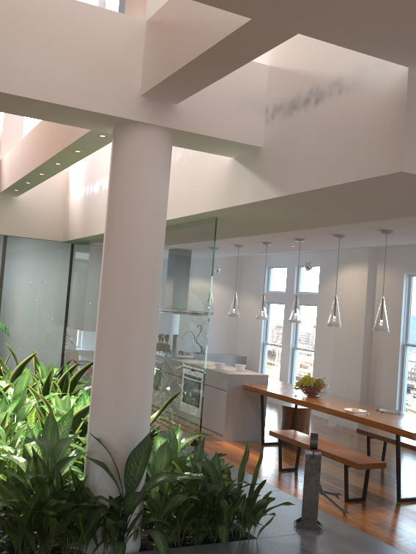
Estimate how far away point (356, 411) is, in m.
6.546
